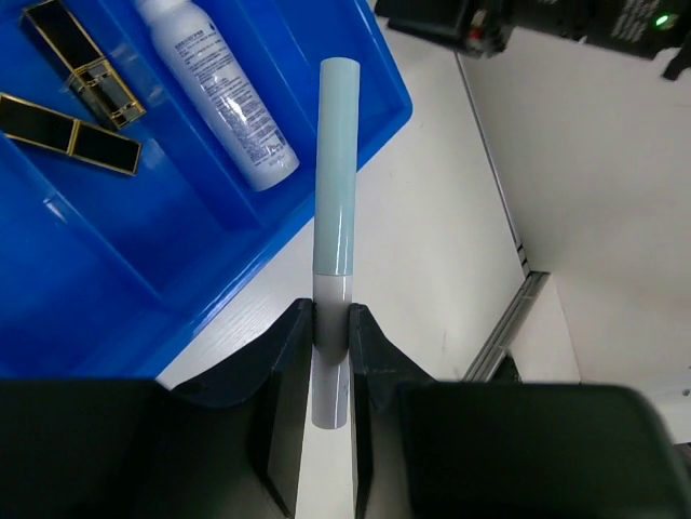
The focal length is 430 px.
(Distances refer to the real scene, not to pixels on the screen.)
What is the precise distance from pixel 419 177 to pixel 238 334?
28.5 cm

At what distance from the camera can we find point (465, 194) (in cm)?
57.5

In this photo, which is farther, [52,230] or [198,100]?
[198,100]

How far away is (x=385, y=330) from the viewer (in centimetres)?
47.1

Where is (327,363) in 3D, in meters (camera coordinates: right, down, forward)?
(-0.006, 0.034, 0.144)

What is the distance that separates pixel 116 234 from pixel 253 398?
0.867ft

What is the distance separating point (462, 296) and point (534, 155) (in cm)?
24.8

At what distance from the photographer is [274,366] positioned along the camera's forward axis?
88 millimetres

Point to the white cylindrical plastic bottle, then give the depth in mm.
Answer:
(217, 91), 292 mm

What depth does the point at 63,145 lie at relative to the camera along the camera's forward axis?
0.247 metres

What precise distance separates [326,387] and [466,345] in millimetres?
481

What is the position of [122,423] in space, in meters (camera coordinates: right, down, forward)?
(-0.017, 0.012, 0.032)

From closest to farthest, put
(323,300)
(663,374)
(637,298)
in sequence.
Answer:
(323,300)
(637,298)
(663,374)

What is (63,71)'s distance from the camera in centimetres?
25.3

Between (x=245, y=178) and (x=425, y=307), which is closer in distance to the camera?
(x=245, y=178)

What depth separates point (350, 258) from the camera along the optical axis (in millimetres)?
142

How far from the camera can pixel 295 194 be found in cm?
31.0

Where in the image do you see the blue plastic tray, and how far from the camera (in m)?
(383, 103), 0.356 m

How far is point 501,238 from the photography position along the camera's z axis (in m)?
0.647
